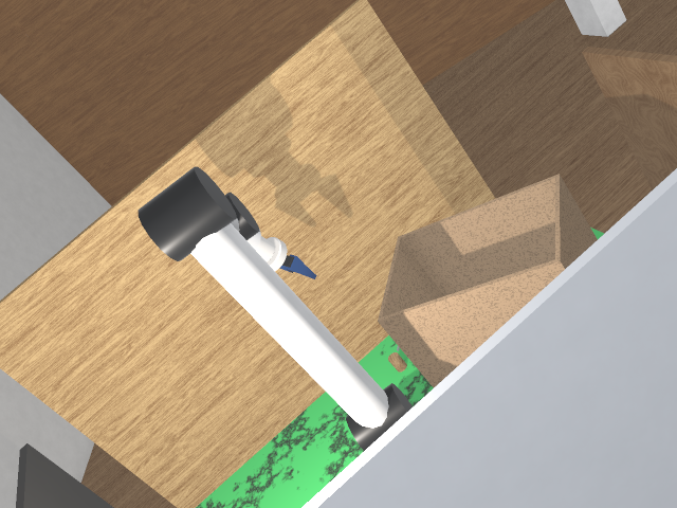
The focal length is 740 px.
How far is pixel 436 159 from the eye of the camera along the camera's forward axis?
201.5 cm

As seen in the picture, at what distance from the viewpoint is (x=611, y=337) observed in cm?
101.7

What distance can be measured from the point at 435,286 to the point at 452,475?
0.74m

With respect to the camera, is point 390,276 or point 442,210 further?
point 442,210

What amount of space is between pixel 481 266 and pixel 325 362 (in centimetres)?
53.6

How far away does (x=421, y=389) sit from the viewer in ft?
5.19

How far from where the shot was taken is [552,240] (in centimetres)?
155.3

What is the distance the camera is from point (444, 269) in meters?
1.67

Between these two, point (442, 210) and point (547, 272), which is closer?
point (547, 272)

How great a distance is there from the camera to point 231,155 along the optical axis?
1821 mm

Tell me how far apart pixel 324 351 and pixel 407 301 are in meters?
0.37

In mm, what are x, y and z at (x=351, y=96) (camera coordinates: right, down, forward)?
(34, -396, 1878)

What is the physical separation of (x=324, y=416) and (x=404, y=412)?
415 mm

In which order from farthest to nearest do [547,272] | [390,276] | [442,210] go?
[442,210] > [390,276] > [547,272]

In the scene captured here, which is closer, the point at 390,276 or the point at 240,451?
the point at 390,276

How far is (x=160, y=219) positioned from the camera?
3.540 ft

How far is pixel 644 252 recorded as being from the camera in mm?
989

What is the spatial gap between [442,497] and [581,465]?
0.742ft

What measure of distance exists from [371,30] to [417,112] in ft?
0.81

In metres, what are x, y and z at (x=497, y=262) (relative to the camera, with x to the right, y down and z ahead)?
(0.350, 0.020, 1.625)

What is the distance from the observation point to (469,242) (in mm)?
1605

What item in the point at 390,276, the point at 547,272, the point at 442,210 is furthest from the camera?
the point at 442,210

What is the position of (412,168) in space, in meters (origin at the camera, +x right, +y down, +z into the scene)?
(0.198, -0.229, 1.999)
